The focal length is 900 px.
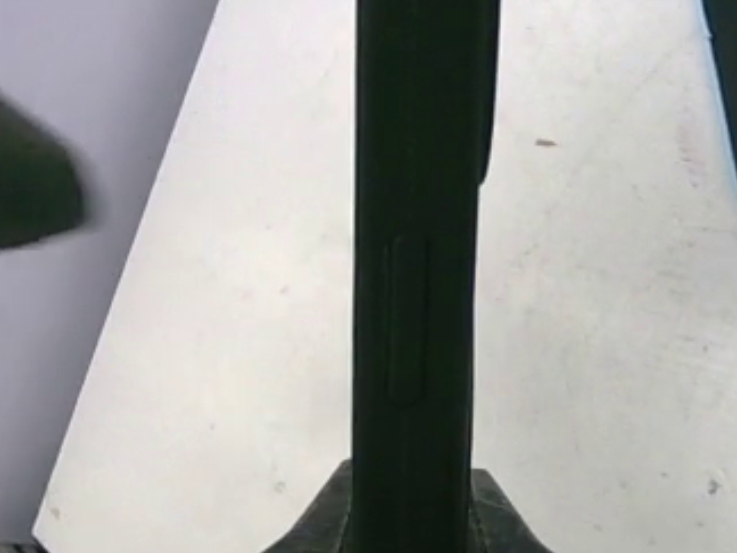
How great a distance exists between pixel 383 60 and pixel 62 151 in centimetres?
8.3

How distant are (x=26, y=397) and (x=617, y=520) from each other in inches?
21.98

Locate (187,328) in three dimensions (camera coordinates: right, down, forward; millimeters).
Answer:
(-122, 37, 621)

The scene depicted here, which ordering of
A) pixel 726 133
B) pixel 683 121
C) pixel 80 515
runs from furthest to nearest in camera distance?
pixel 80 515
pixel 683 121
pixel 726 133

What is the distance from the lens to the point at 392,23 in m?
0.08

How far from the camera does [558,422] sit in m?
0.36

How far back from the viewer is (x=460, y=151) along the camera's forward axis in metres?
0.08

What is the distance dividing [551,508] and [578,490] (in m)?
0.01

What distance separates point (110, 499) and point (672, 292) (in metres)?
0.44

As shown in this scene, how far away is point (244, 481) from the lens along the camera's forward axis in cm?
51.4

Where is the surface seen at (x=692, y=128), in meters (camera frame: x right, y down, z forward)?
(0.133, -0.060, 0.364)

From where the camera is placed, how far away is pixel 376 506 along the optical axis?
8.9cm

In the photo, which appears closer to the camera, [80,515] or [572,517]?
[572,517]

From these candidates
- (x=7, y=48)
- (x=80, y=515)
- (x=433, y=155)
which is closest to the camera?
(x=433, y=155)

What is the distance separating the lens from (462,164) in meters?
0.08

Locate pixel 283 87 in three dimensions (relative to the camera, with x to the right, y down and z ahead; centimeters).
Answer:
(-5.6, -12.6, 62.9)

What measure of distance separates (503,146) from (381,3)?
37.1 centimetres

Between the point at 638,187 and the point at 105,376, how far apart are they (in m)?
0.46

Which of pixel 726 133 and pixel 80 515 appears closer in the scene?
pixel 726 133

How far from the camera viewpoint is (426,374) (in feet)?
0.28

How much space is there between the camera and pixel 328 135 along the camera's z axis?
566mm

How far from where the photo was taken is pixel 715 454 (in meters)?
0.31
